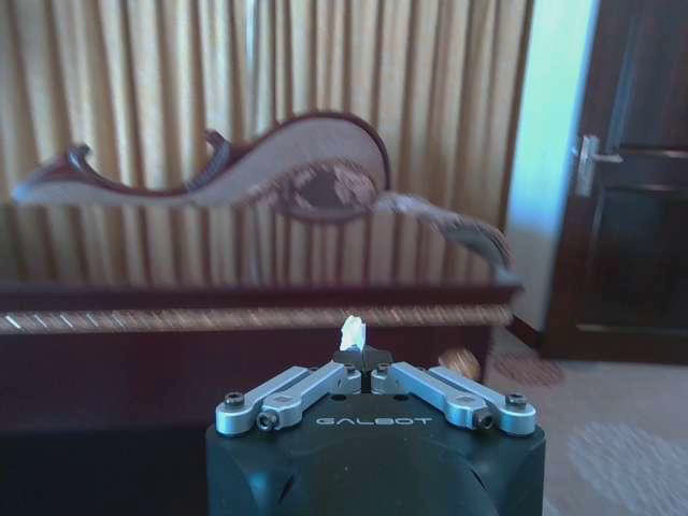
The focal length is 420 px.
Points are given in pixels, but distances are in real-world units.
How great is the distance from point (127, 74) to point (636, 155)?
245.5 centimetres

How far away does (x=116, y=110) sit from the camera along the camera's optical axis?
225.5cm

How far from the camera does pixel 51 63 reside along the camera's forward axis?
7.075 ft

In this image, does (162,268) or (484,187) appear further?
(484,187)

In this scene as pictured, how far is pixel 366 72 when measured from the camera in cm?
242.2

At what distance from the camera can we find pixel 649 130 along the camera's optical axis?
167.8 cm

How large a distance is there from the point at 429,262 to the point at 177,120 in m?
2.236

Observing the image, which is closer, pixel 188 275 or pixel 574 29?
pixel 188 275

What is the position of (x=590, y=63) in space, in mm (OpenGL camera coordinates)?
(988, 778, -1650)

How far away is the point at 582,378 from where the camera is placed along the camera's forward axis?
1.797m

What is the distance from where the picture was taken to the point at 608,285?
1.854 meters

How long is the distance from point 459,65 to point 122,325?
8.419ft

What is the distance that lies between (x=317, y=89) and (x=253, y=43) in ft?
1.385

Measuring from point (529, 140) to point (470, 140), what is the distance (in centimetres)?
54.8

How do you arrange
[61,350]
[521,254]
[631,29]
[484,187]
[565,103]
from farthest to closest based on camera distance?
[484,187]
[521,254]
[565,103]
[631,29]
[61,350]

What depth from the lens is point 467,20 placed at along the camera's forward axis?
7.924 feet

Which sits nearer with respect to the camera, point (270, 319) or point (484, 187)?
point (270, 319)

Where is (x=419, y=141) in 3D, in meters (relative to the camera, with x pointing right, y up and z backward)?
(0.484, 0.729, -2.570)

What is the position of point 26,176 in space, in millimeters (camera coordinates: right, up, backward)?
(-1726, 460, -2286)

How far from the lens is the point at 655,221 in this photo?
1769 mm

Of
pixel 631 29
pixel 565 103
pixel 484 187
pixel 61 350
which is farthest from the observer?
pixel 484 187

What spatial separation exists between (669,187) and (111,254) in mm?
2073

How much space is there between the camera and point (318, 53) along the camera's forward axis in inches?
93.54
